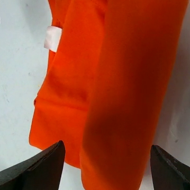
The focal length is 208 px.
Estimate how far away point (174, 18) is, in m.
0.140
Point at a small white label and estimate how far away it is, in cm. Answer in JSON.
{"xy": [53, 36], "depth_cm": 23.2}
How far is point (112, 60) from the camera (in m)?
0.149
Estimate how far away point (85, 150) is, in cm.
16.2
